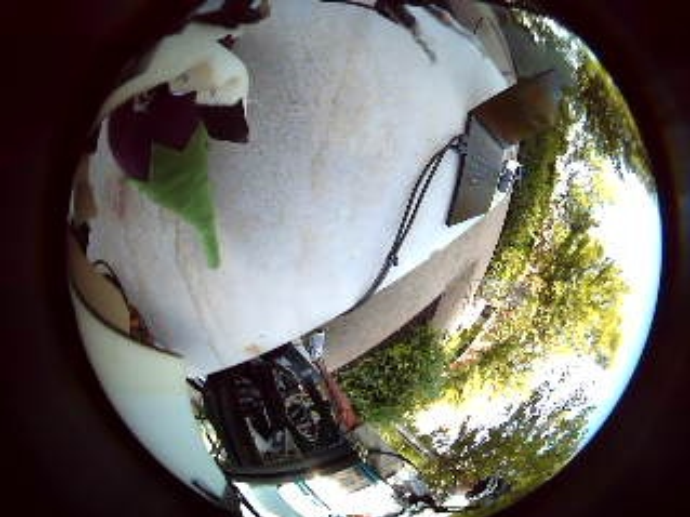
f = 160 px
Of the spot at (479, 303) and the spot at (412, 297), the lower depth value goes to the spot at (412, 297).
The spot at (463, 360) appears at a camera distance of 4.37 metres.
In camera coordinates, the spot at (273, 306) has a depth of 0.20 metres.
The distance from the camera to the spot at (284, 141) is 0.11 metres.
